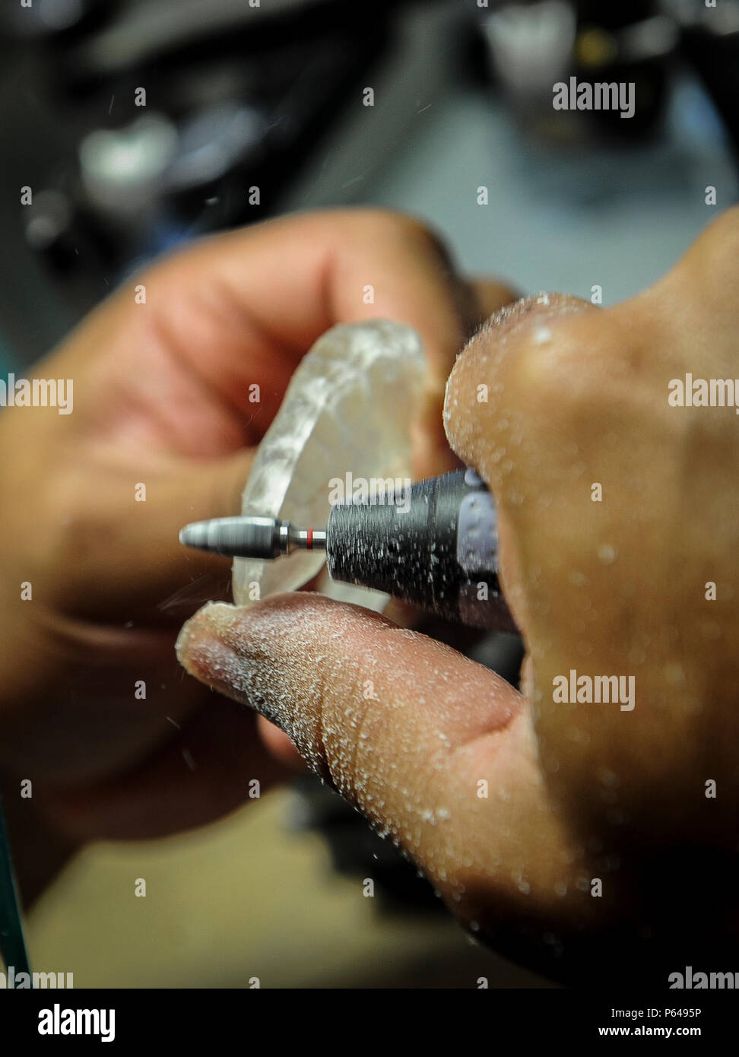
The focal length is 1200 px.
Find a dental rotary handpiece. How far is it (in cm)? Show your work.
Position in the image: (392, 547)
Edge pixels: (186, 525), (497, 557)
Span in the image = sqrt((497 - 186)^2 + (557 - 525)^2) = 313 px
Real span: about 4.5 cm
Distance from the camera = focal length * real span / span in the image = 1200 * 4.5 / 313 = 17.3 cm
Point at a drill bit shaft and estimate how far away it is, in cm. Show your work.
Position in the image: (251, 537)
Edge pixels: (180, 535), (325, 540)
Span in the image = sqrt((325 - 180)^2 + (540 - 535)^2) = 145 px
Real span: about 2.3 cm
Distance from the camera = focal length * real span / span in the image = 1200 * 2.3 / 145 = 19.0 cm
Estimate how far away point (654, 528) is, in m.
0.140
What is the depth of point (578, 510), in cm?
14.3
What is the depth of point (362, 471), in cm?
20.6
